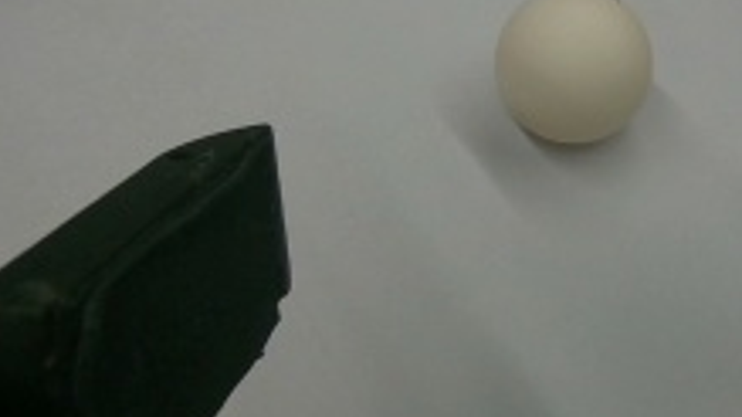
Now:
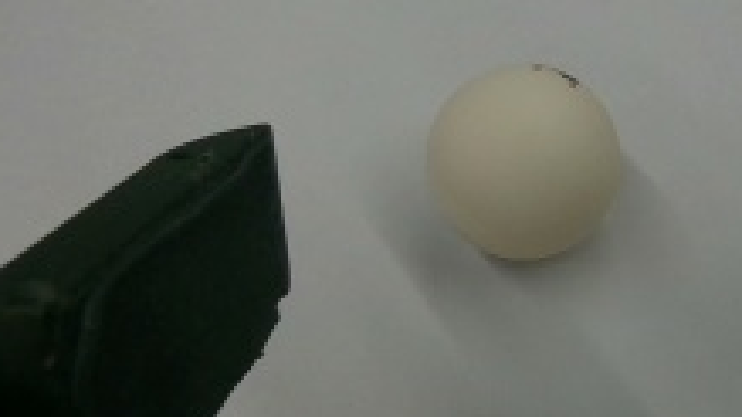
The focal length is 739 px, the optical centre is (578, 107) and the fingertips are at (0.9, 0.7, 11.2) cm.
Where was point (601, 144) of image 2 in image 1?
[639, 49]
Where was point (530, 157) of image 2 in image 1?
[585, 51]
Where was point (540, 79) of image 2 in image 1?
out of view
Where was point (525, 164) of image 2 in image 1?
[581, 56]
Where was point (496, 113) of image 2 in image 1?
[557, 19]
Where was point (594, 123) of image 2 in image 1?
[634, 33]
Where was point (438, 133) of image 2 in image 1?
[507, 38]
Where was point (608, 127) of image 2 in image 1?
[644, 38]
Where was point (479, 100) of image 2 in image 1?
[542, 9]
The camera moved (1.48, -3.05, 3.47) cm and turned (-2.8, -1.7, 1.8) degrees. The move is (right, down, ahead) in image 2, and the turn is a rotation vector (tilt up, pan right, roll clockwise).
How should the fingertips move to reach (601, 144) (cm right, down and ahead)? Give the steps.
Same point in image 1: (639, 49)
Lens distortion: small
Without the rotation = (639, 49) rotated by (2.8, 1.7, -1.8) degrees = (659, 10)
Disparity in y = 10 - 144 = -134 px
Pixels from centre = 10 - 107 = -97 px
Depth = (focal length · move down - pixels from centre · move ahead) / disparity = (739 · (-3.05) - (-97) · 3.47) / (-134) = (-2253.95 - (-336.59)) / (-134) = -1917.36 / (-134) = 14.3 cm
Right of the camera = (x - centre x) · depth / focal length = (601 - 578) · 14.3 / 739 = 0.4 cm
Down from the camera = (y - centre y) · depth / focal length = (144 - 107) · 14.3 / 739 = 0.7 cm
Offset = (right, down, depth) - fingertips = (0.4, 0.7, 14.3) - (0.9, 0.7, 11.2) = (-0.5, 0.0, 3.1) cm
If I closed now, would that point be between the fingertips? no
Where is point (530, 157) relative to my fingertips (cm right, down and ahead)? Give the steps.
Same point in image 1: (585, 51)
Lens distortion: small
Without the rotation = (585, 51) rotated by (2.8, 1.7, -1.8) degrees = (605, 14)
Disparity in y = 14 - 157 = -143 px
Pixels from centre = 14 - 107 = -93 px
Depth = (focal length · move down - pixels from centre · move ahead) / disparity = (739 · (-3.05) - (-93) · 3.47) / (-143) = (-2253.95 - (-322.71)) / (-143) = -1931.24 / (-143) = 13.5 cm
Right of the camera = (x - centre x) · depth / focal length = (530 - 578) · 13.5 / 739 = -0.9 cm
Down from the camera = (y - centre y) · depth / focal length = (157 - 107) · 13.5 / 739 = 0.9 cm
Offset = (right, down, depth) - fingertips = (-0.9, 0.9, 13.5) - (0.9, 0.7, 11.2) = (-1.8, 0.2, 2.3) cm
If I closed now, would that point be between the fingertips? no
